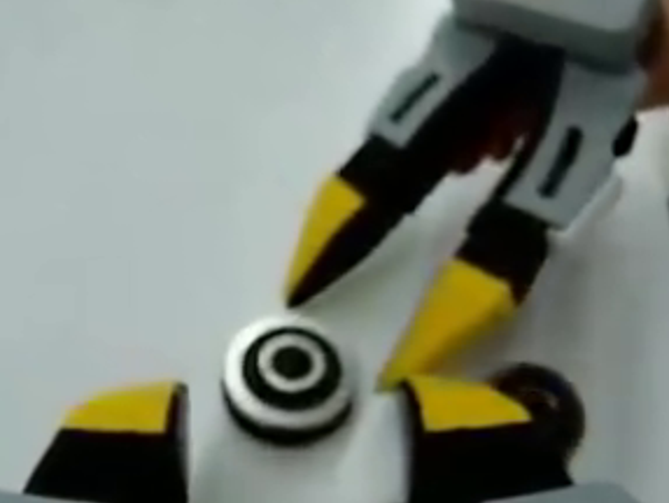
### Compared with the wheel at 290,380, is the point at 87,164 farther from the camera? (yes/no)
Yes.

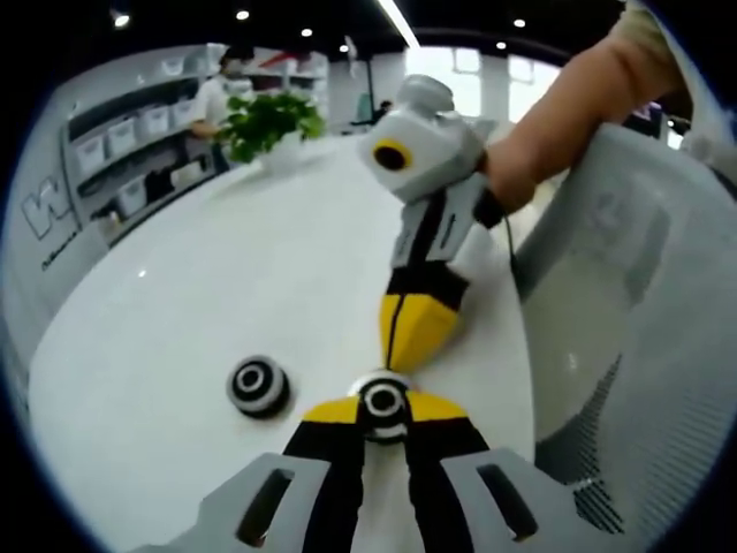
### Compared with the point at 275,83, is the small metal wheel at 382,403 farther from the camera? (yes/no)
No.

